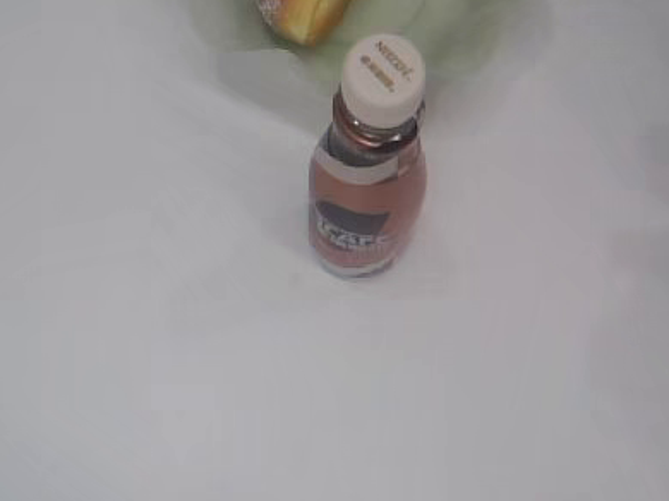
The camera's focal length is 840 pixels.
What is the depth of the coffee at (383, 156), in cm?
38.7
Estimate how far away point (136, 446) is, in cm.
44.2
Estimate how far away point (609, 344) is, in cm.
47.4
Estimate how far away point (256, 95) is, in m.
0.49
